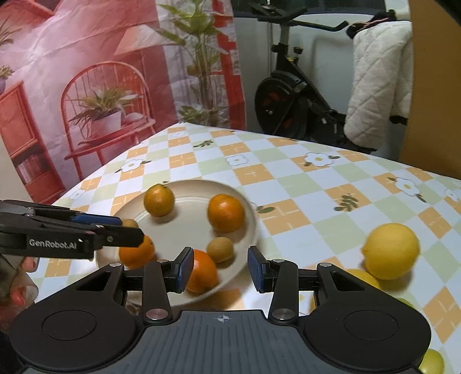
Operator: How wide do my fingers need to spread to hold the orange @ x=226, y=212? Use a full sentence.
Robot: The orange @ x=226, y=212 is approximately 41mm in width.
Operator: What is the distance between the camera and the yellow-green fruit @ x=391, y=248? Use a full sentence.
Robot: The scene depth at the yellow-green fruit @ x=391, y=248 is 146mm.
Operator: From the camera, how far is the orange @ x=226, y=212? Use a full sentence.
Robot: The depth of the orange @ x=226, y=212 is 230mm.
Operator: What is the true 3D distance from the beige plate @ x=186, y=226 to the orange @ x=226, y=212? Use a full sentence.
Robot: Taking depth into account, the beige plate @ x=186, y=226 and the orange @ x=226, y=212 are 68mm apart.
